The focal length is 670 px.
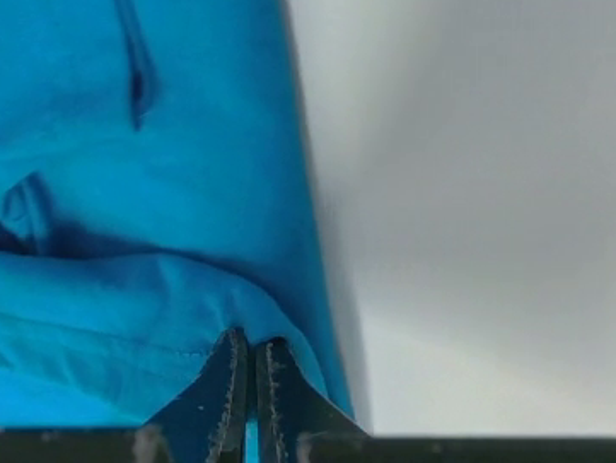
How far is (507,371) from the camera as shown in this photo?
16.5 centimetres

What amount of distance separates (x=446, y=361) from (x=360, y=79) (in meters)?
0.077

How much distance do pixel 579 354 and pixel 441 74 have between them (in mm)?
70

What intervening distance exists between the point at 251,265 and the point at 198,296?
1.7cm

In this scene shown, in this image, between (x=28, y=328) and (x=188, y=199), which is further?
(x=28, y=328)

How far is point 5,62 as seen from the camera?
16.2 centimetres

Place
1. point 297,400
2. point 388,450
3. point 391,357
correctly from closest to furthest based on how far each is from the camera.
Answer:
point 388,450 < point 297,400 < point 391,357

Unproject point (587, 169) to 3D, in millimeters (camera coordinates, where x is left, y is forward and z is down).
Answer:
(-51, 126, -11)

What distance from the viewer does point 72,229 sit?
0.198 metres

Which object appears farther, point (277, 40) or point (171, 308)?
point (171, 308)

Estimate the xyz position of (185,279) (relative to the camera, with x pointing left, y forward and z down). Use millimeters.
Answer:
(33, 177, 13)

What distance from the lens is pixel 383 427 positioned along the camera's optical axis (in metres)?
0.200

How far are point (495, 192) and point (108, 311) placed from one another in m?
0.118

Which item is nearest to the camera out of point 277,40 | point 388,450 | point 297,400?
point 388,450

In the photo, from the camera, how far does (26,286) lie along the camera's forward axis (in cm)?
21.3

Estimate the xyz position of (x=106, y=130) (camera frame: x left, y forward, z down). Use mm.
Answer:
(50, 164, -24)

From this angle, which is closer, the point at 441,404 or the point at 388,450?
the point at 388,450

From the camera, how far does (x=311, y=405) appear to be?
0.338 feet

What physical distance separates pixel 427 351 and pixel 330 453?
14.2 cm

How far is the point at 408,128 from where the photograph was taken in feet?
0.456

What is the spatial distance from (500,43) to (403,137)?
0.093 feet

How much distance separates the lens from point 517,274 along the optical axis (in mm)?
147

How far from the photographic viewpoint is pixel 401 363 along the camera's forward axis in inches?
7.14
